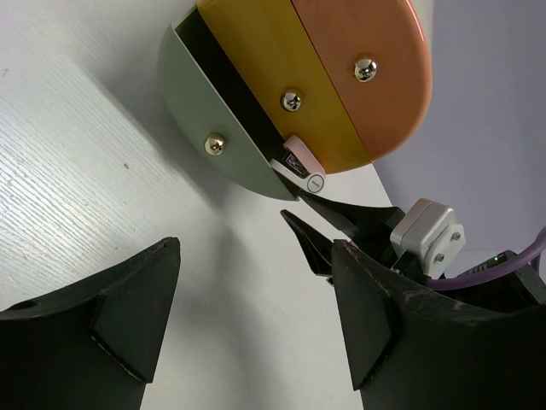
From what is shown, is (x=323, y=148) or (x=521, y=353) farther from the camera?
(x=323, y=148)

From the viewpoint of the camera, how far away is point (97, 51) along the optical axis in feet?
1.033

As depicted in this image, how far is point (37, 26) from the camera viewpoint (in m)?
0.277

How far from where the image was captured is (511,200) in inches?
32.67

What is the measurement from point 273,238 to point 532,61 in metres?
0.567

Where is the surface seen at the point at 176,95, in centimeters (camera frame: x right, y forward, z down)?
(-8.6, 31.8, -10.8)

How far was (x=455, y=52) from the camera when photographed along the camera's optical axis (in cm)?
62.3

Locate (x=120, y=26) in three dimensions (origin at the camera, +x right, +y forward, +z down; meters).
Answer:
(-0.148, 0.336, -0.185)

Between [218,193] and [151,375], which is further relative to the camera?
[218,193]

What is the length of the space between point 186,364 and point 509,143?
2.549 feet

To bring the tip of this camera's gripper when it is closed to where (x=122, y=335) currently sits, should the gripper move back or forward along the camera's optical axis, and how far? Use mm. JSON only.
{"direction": "back", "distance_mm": 57}

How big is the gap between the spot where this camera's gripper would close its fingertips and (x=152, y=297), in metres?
0.050

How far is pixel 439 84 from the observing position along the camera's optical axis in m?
0.677

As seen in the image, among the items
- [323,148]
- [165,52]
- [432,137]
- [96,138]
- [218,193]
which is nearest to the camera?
[165,52]

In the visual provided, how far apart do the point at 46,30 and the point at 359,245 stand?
13.24 inches

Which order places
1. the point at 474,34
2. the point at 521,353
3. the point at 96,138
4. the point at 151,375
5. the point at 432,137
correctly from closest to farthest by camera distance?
the point at 521,353
the point at 151,375
the point at 96,138
the point at 474,34
the point at 432,137

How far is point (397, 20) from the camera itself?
24.6cm

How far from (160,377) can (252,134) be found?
257mm

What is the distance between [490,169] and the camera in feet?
2.576

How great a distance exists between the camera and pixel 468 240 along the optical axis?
99.0 cm

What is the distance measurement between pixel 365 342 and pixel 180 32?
0.887 ft

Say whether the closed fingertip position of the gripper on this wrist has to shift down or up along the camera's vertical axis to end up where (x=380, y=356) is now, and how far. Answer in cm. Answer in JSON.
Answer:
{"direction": "down", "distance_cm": 2.2}

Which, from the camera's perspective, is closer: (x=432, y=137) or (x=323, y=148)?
(x=323, y=148)

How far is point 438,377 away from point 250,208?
15.98 inches

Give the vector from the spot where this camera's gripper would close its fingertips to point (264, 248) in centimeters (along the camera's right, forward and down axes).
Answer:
(0.2, 32.5, 4.0)

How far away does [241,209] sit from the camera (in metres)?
0.448

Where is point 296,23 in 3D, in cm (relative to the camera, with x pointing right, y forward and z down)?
(2.4, 26.7, -14.8)
